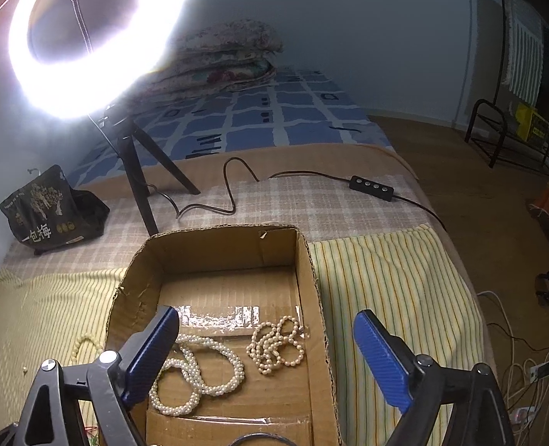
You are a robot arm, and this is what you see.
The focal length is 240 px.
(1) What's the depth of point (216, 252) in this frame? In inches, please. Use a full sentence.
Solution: Point (216, 252) has a depth from the camera of 9.4 inches.
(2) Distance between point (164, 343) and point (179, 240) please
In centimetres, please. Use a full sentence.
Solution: Point (164, 343) and point (179, 240) sit about 15.6 centimetres from each other.
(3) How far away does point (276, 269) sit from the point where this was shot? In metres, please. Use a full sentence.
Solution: In this image, the depth of point (276, 269) is roughly 0.254 metres.
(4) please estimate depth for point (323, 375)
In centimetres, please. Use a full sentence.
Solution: In this image, the depth of point (323, 375) is roughly 13.7 centimetres.
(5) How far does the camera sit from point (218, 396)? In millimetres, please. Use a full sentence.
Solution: Point (218, 396) lies at roughly 164 millimetres from the camera.
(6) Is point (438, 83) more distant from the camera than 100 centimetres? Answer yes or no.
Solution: Yes
